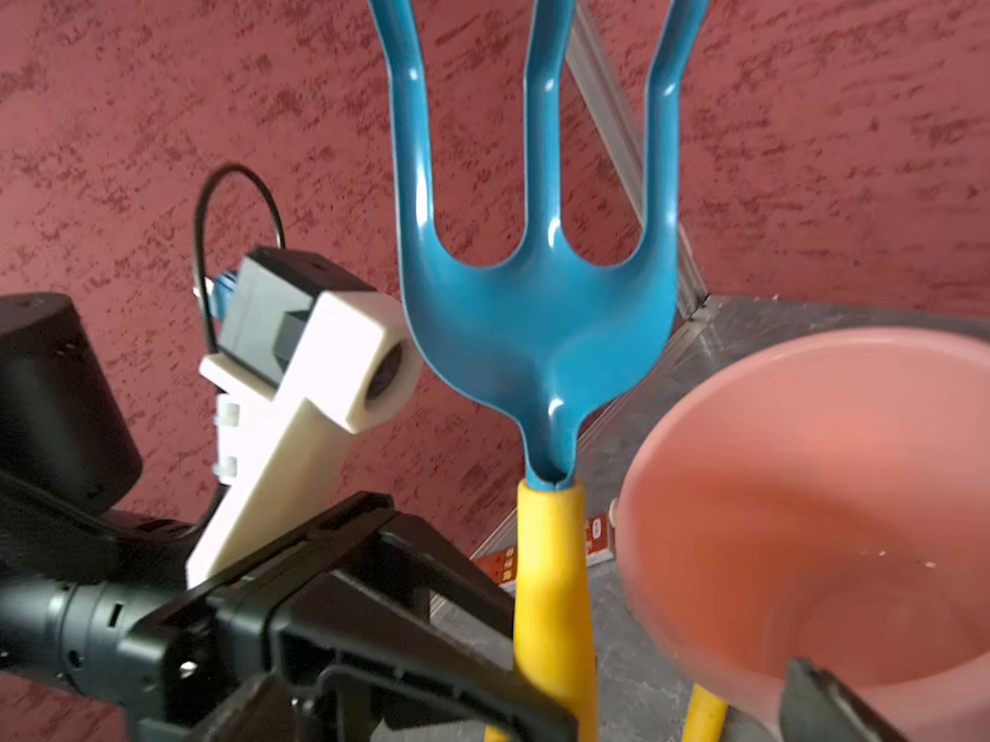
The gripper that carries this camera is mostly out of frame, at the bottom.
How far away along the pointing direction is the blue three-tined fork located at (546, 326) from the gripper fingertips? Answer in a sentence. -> Looking down the gripper's axis, the fingertips are behind the blue three-tined fork located at (546, 326) by 7.0 cm.
